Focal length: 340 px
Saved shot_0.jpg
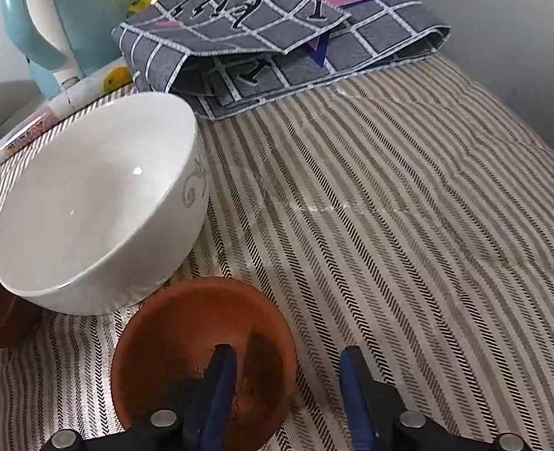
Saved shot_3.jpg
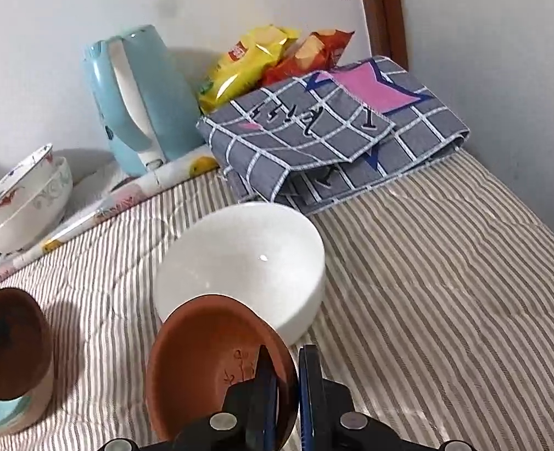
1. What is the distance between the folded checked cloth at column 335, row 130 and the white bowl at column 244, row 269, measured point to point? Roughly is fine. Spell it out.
Nineteen centimetres.
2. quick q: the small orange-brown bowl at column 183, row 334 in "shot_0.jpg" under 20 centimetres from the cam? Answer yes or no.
Yes.
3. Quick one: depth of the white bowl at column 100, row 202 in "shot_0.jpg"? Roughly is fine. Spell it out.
Eighteen centimetres.
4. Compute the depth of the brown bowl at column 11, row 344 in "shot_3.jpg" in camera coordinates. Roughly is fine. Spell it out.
Sixteen centimetres.
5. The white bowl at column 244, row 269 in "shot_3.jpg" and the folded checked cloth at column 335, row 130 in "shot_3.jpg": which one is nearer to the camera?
The white bowl.
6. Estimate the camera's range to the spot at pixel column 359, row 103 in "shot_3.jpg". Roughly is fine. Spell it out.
Thirty-six centimetres.
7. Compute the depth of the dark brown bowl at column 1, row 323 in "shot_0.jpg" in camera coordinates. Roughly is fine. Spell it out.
Thirteen centimetres.
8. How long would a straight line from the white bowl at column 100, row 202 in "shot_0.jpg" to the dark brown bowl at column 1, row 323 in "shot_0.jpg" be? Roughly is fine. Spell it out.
Nine centimetres.
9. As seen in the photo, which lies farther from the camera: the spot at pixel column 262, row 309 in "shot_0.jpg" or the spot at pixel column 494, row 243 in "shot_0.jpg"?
The spot at pixel column 494, row 243 in "shot_0.jpg".
